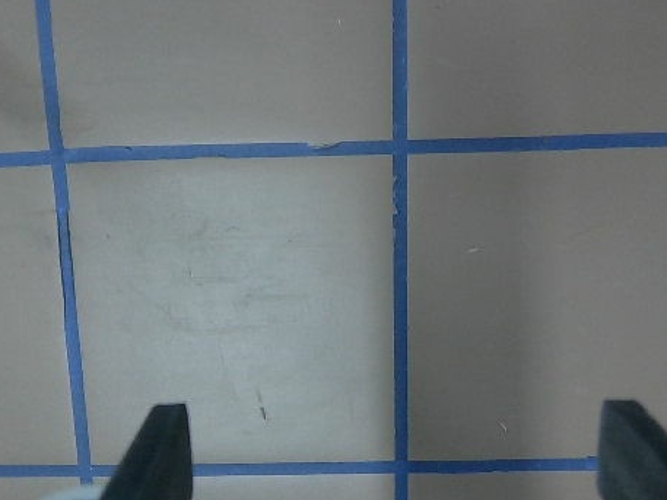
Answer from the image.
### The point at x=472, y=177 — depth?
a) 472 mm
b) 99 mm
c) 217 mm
a)

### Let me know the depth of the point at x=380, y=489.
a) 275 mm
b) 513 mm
b)

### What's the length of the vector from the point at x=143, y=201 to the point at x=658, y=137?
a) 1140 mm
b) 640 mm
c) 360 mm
c)

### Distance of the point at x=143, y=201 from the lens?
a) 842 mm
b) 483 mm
b)

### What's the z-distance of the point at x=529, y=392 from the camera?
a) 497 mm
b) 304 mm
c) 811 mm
a)

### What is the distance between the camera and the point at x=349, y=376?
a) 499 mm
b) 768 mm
a)

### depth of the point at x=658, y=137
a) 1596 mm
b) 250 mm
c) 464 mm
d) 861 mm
c)

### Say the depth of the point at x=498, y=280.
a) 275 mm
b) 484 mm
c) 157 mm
b)

